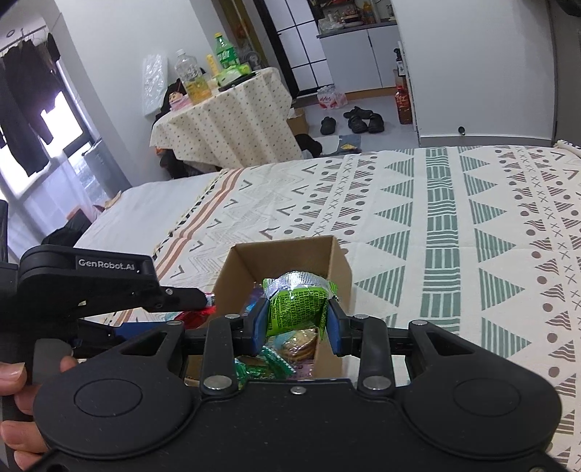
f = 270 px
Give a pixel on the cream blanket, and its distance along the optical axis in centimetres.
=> <454, 225>, 39.7 centimetres
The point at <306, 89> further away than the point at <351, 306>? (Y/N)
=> Y
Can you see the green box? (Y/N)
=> N
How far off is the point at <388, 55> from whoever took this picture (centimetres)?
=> approximately 203.3 centimetres
